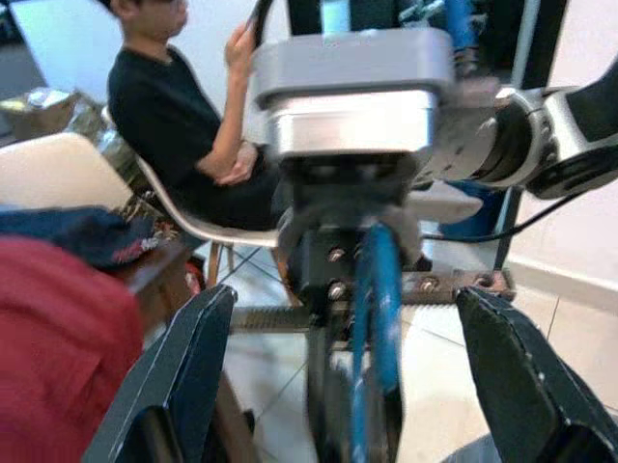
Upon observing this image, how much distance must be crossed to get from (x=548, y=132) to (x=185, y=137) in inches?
31.89

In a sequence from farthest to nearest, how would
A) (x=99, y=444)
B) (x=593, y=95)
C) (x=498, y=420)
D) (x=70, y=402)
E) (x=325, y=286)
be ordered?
(x=70, y=402)
(x=593, y=95)
(x=325, y=286)
(x=498, y=420)
(x=99, y=444)

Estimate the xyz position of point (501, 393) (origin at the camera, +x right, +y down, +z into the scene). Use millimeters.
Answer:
(42, 35, 85)

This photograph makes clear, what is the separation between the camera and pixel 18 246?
0.42 meters

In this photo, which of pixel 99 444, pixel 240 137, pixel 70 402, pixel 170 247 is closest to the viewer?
pixel 99 444

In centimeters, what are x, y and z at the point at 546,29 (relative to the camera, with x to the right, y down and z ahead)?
(52.8, -45.1, 87.0)

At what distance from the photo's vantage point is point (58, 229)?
0.54m

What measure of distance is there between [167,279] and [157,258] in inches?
1.21

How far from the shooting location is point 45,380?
1.138ft

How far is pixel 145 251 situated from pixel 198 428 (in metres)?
0.49

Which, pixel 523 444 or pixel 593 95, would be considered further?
pixel 593 95

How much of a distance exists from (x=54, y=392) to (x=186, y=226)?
2.178 ft

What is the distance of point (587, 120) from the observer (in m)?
0.25

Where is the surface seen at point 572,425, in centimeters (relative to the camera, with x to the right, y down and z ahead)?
(4.4, 3.2, 6.5)

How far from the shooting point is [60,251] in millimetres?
448

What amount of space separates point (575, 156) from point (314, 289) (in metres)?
0.22

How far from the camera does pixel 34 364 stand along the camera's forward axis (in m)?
0.35

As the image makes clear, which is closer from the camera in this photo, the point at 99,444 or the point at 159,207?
the point at 99,444

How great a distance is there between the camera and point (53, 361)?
0.36 metres

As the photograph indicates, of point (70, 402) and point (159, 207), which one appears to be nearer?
point (70, 402)

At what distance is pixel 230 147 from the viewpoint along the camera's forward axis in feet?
3.04

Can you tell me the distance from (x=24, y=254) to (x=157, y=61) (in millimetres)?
641

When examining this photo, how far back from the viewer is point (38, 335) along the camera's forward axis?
363 millimetres
